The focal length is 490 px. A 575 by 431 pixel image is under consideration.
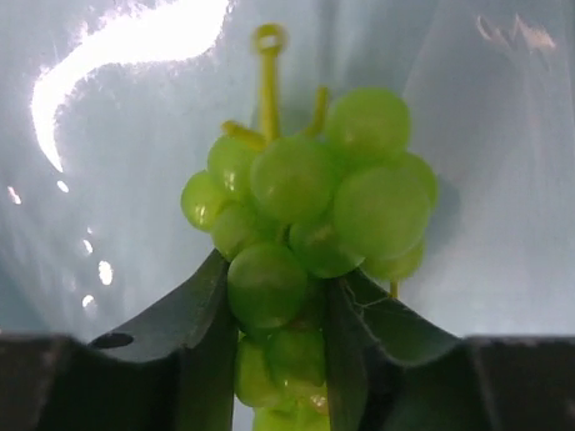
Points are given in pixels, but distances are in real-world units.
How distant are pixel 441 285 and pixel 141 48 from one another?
11.5cm

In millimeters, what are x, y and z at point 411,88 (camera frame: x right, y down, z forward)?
(32, -33, 126)

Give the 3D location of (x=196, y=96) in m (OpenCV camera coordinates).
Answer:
(-0.025, -0.033, 0.134)

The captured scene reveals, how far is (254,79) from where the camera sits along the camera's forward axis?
0.424ft

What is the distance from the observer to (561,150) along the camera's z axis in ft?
0.423

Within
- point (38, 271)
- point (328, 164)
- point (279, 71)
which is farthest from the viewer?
point (38, 271)

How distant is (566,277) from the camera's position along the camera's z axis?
15.0cm

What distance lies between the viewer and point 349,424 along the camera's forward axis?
0.078 metres

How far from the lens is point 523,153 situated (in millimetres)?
131

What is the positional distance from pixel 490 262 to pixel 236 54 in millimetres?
98

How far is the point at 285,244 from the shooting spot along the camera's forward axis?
117 mm

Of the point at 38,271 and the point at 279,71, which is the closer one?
the point at 279,71

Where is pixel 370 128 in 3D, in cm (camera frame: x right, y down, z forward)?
(1.8, -1.9, 10.5)

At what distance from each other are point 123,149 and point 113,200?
19mm

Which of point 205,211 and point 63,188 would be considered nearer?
point 205,211

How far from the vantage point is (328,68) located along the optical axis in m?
0.126

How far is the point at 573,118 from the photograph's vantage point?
0.405ft

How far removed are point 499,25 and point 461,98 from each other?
0.019m

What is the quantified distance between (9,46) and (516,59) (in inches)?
5.35

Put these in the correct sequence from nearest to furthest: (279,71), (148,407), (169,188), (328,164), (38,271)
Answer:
(148,407) → (328,164) → (279,71) → (169,188) → (38,271)

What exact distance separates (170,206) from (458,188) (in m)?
0.087

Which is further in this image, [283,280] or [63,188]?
[63,188]

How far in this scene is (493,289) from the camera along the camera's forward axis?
6.14 inches
